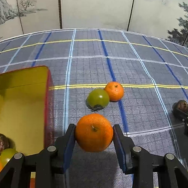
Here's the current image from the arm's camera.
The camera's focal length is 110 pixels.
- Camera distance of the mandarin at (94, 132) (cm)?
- 9.9 cm
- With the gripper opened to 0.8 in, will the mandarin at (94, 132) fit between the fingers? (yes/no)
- no
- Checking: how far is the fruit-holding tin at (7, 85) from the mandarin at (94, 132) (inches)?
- 9.3 in
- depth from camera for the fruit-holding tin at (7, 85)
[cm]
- 21.0 cm
